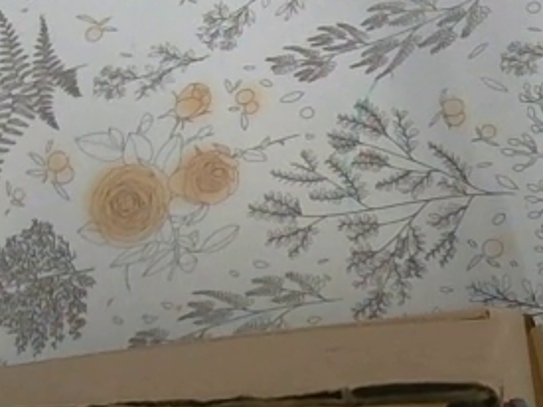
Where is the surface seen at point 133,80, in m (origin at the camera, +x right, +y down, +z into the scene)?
(-0.063, -0.058, 0.457)

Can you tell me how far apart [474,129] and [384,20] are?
0.071 metres

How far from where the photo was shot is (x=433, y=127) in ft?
1.304

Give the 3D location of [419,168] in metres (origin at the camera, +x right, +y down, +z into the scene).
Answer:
(0.068, -0.016, 0.394)

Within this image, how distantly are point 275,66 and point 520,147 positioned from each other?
12.6 centimetres

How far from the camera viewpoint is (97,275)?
0.434 metres

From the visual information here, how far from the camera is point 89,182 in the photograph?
1.472 feet

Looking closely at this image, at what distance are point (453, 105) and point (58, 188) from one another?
0.195m

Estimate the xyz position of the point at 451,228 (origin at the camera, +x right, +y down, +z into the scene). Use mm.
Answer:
(80, 10, 381)

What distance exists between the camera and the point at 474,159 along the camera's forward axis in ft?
1.268

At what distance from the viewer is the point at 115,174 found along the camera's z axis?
1.460 feet

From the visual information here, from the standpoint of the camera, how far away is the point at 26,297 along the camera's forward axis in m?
0.443

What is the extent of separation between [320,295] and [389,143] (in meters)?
0.077

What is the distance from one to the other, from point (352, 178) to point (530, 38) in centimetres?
10.5

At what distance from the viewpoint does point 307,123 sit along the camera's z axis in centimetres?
41.9

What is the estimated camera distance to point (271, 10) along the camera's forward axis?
1.450 feet

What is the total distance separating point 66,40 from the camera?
0.475 metres
